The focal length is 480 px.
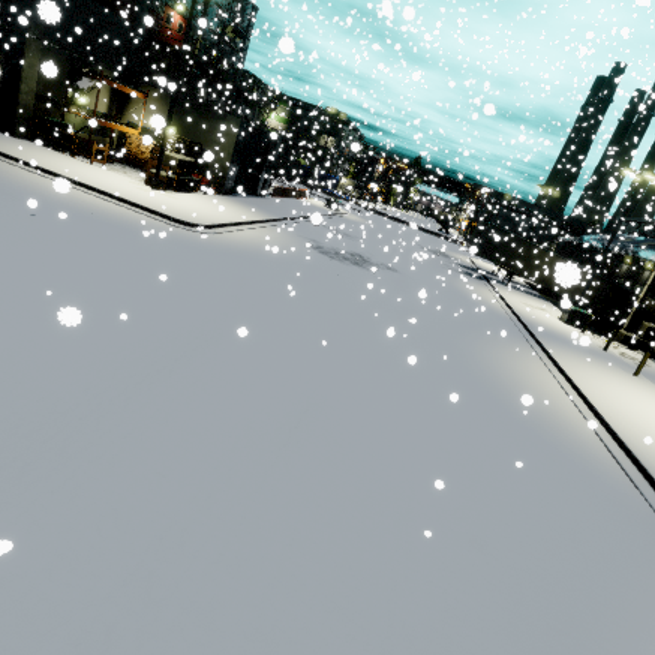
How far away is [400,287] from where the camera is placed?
78.3ft

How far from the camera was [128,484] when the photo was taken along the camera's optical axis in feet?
18.6

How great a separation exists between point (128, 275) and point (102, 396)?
19.8 feet

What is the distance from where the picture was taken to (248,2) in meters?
42.7

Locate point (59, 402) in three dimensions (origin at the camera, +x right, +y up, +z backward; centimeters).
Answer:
(-365, -103, -670)

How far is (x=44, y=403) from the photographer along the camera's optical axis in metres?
6.57

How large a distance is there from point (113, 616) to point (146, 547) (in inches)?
31.4

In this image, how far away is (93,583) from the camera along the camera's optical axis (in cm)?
440

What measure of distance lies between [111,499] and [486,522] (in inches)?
209

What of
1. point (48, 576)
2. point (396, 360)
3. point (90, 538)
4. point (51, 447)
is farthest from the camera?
point (396, 360)

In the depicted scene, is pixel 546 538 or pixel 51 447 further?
pixel 546 538

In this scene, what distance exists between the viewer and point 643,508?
943 cm

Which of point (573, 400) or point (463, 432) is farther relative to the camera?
point (573, 400)

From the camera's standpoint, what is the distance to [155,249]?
50.7 feet

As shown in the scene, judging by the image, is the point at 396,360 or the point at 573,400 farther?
the point at 573,400

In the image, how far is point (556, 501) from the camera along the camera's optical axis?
8587 mm

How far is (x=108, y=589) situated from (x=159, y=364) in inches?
183

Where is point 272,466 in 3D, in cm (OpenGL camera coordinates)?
(-78, -199, -685)

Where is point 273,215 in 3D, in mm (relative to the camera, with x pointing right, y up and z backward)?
(-3423, 7229, -31266)

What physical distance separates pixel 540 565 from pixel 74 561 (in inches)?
233

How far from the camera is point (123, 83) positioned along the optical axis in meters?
29.5

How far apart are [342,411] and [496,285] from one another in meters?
31.1

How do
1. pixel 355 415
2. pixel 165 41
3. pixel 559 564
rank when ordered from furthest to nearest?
pixel 165 41 > pixel 355 415 > pixel 559 564
